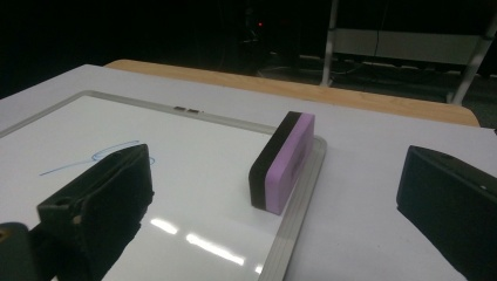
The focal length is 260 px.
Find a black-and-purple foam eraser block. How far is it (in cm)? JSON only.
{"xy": [278, 164], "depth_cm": 21.6}
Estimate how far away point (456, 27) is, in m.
1.309
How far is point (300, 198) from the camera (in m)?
0.247
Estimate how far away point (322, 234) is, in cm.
22.6
